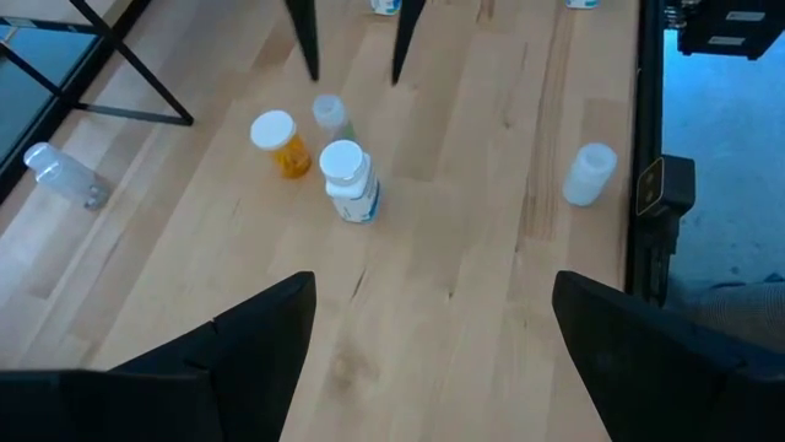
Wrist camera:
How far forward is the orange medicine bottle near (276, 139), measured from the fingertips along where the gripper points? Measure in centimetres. Estimated 30.2 centimetres.
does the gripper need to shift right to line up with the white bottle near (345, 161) No.
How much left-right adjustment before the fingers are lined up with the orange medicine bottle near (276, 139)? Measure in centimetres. 13.0 centimetres left to line up with the orange medicine bottle near (276, 139).
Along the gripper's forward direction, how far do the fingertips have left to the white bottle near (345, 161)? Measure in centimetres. 24.9 centimetres from the fingertips.
